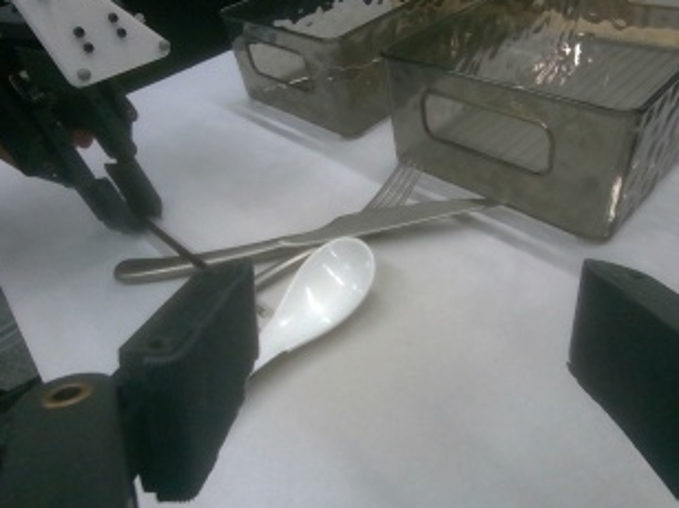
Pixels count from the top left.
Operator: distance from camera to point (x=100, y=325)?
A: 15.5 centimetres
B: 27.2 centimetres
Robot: B
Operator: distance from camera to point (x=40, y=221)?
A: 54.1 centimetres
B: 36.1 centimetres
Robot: B
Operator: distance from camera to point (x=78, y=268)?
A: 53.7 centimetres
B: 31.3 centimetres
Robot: B
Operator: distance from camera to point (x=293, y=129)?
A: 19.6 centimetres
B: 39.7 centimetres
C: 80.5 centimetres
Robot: B
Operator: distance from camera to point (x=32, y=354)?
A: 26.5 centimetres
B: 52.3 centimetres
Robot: A
